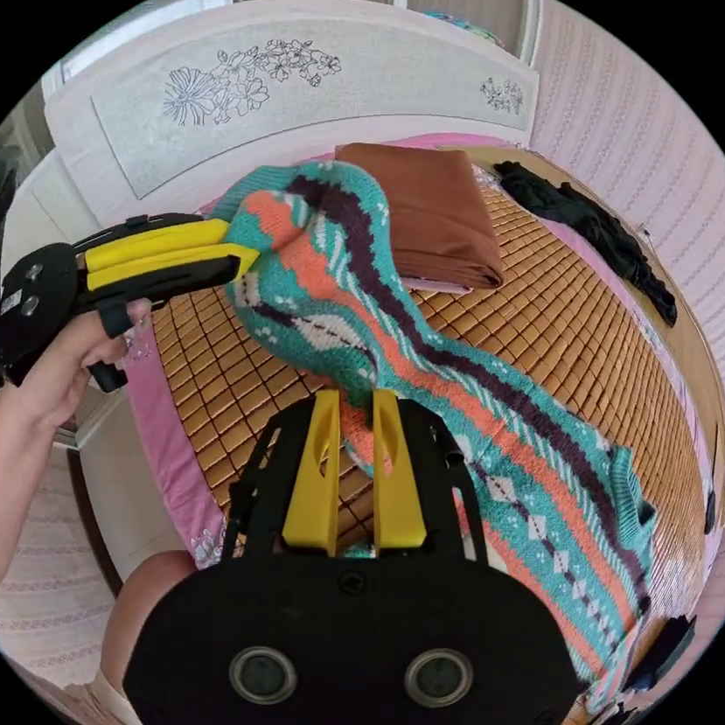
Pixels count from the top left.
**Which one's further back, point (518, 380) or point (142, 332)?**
point (142, 332)

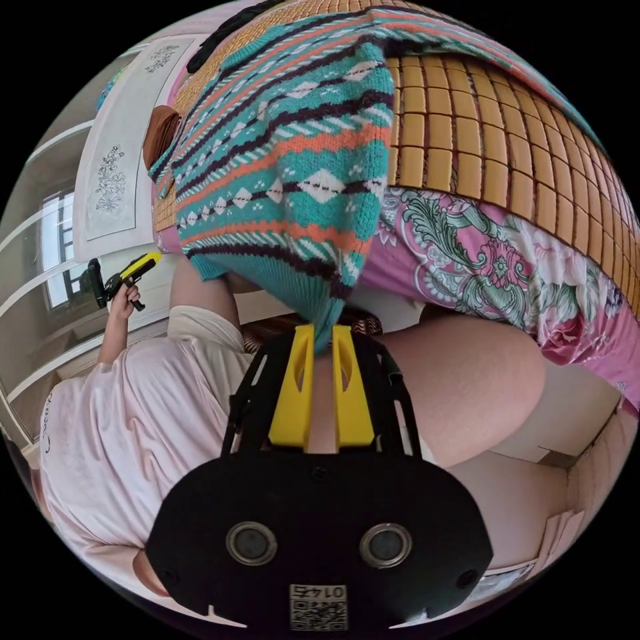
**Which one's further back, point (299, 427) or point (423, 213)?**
point (423, 213)

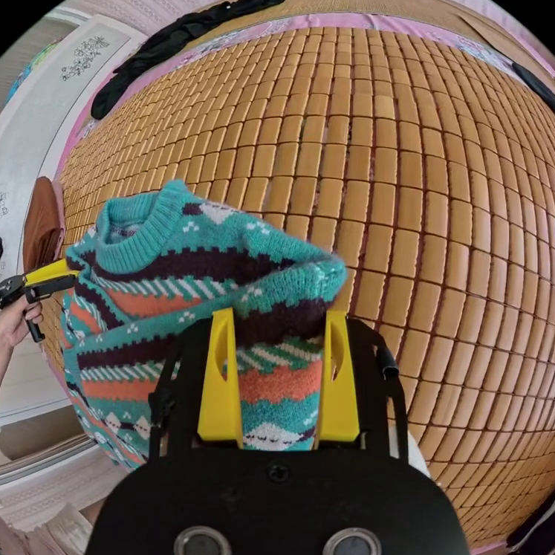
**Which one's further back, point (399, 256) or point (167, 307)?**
point (167, 307)

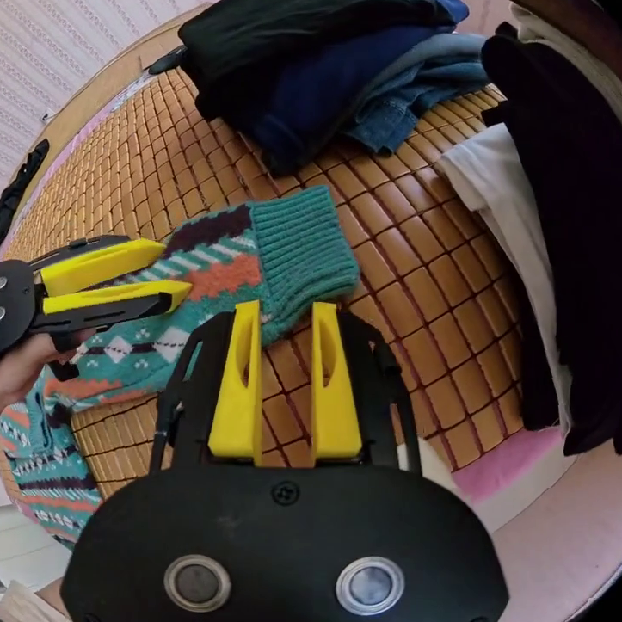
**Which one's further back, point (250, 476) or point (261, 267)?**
point (261, 267)

